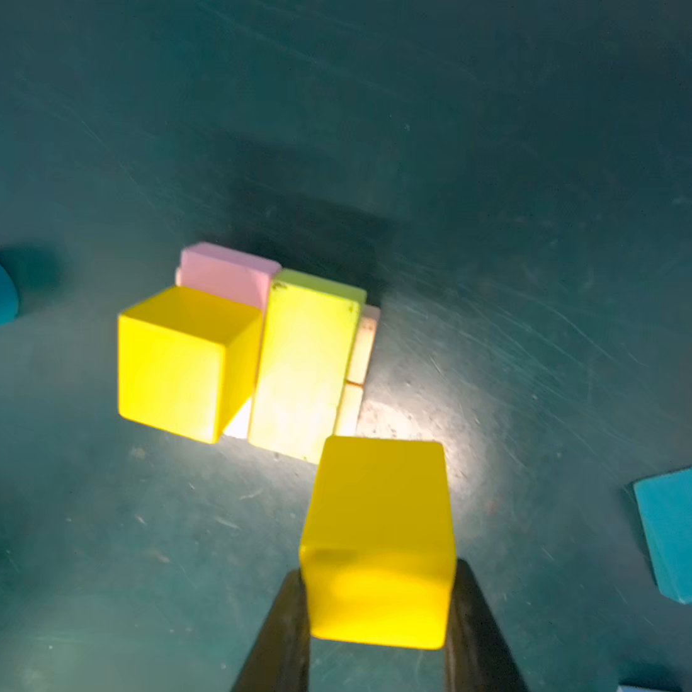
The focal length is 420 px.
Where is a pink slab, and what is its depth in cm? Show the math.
Pixel: (229, 271)
Opposite edges: (180, 258), (269, 288)
Size in pixels = sqrt((269 - 180)^2 + (288 - 258)^2) = 94 px
Actual size ≈ 3.0 cm
Distance = focal length * actual size / size in pixels = 420 * 3.0 / 94 = 13.4 cm
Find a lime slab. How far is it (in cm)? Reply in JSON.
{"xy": [305, 366], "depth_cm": 14.2}
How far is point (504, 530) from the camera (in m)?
0.19
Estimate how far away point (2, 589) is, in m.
0.26
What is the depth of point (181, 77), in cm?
14.4
